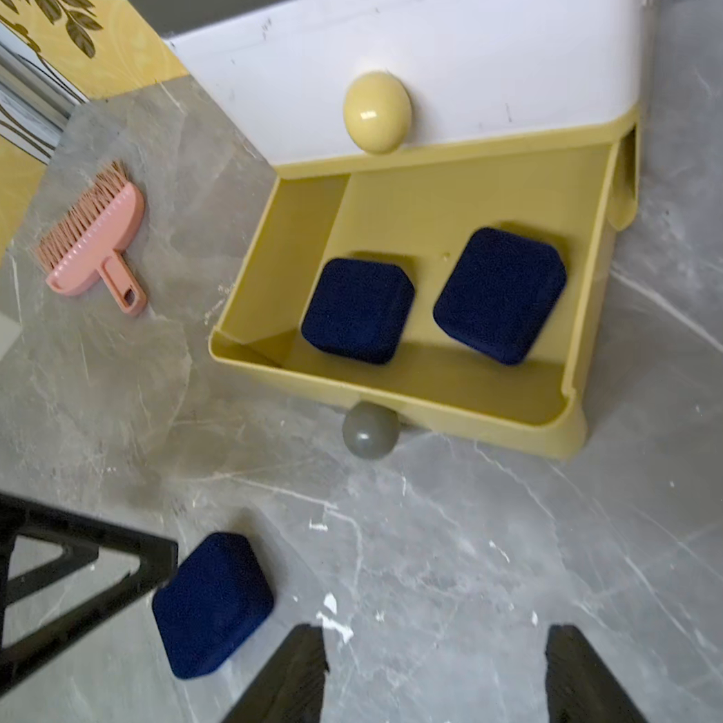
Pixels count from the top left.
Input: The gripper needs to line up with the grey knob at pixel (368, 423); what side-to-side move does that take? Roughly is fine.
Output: 1 inch left
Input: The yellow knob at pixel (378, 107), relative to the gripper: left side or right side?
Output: left
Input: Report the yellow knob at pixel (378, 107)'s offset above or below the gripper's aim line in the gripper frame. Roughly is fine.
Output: 4 inches up
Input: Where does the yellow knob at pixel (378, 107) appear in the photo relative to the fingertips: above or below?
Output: above
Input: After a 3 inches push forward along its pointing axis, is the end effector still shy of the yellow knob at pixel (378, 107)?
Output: yes
